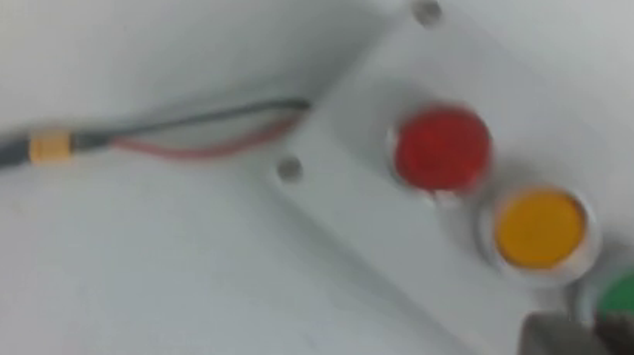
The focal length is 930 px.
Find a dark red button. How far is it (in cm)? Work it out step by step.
Position in the image: (443, 152)
Edges: (395, 148), (490, 148)
Size in the image = 490 − 395 = 95 px
Actual size ≈ 2.5 cm
Distance from the camera = focal length × actual size / size in the image = 930 × 2.5 / 95 = 24.5 cm
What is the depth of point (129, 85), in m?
0.343
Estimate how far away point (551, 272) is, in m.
0.254
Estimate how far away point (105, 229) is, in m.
0.345
